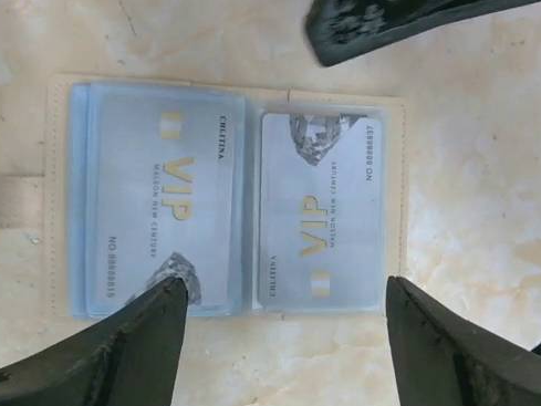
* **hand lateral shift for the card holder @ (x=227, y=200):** 0.025 m left
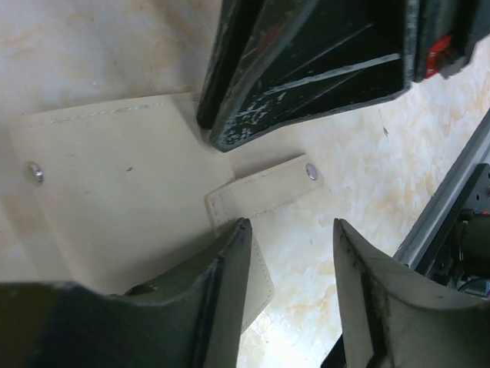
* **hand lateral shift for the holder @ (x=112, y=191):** 0.063 m left
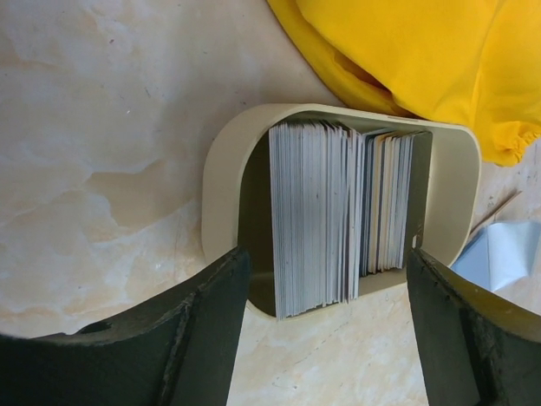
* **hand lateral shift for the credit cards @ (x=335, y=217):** 0.004 m right
